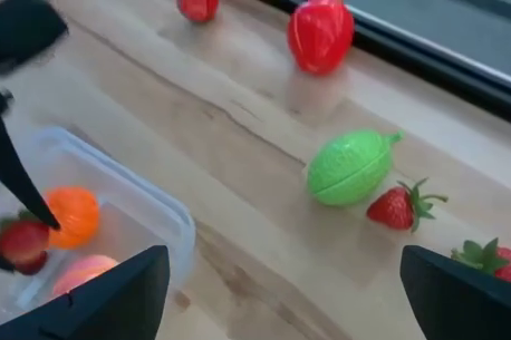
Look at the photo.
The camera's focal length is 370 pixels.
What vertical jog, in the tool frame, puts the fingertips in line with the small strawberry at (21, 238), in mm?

34 mm down

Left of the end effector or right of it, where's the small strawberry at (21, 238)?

left

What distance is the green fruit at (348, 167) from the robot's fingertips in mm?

163 mm

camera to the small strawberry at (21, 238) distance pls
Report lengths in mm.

200 mm

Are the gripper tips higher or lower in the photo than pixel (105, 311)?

higher

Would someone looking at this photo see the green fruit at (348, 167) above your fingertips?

yes

